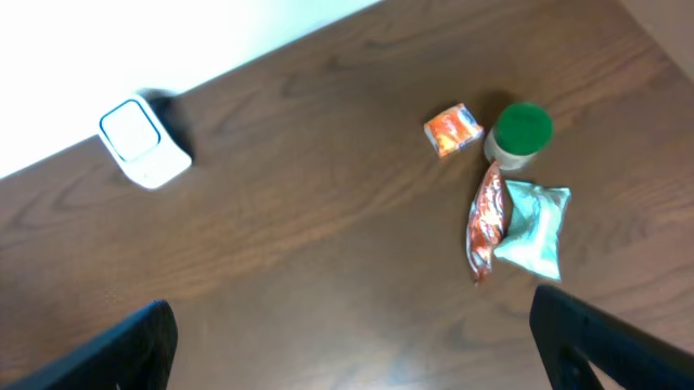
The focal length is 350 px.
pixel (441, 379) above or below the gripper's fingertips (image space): below
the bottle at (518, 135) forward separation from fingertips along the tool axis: 37 centimetres
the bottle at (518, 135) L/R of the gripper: right
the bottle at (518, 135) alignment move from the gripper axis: right: 22 centimetres and down: 5 centimetres
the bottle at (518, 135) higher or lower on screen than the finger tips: higher
